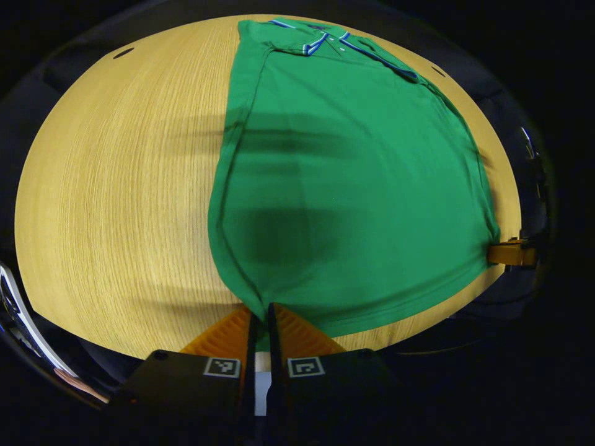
1. Which is farther from the spot the photo was taken from, the point at (251,334) or the point at (427,199)?
(1) the point at (427,199)
(2) the point at (251,334)
1
2. Which is farther from the spot the photo was taken from, the point at (220,350) or the shirt at (354,186)?
(1) the shirt at (354,186)
(2) the point at (220,350)
1
3. Which is farther from the spot the photo was taken from, the point at (317,193) or the point at (209,362)?
(1) the point at (317,193)
(2) the point at (209,362)
1
